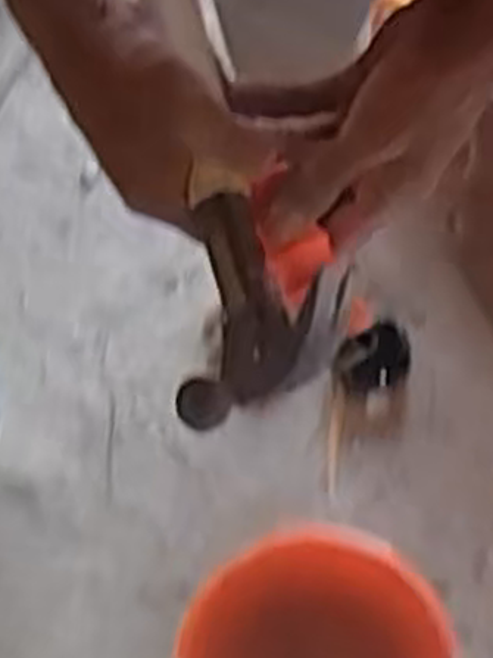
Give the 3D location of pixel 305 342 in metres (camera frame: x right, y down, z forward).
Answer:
(0.024, 0.005, 0.485)

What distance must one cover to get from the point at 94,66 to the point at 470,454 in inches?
33.56

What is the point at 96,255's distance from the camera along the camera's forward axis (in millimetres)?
1355

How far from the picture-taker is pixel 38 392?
1325mm

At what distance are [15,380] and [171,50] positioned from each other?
0.856 meters

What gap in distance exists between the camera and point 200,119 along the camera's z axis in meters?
0.505

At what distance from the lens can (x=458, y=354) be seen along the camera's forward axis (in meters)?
1.288

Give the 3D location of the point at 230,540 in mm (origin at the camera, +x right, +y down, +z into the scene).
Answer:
(-16, 220, 1252)

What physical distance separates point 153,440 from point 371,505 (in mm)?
248

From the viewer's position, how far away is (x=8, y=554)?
1.258 m

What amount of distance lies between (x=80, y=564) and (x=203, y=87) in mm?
826

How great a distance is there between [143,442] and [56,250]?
24.5 centimetres

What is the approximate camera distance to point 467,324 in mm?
1290

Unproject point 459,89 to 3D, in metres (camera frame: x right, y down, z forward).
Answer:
(0.094, -0.105, 0.501)

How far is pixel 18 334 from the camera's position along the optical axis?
4.359 feet

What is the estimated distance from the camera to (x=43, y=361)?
4.372 ft

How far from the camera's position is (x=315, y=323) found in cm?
48.3
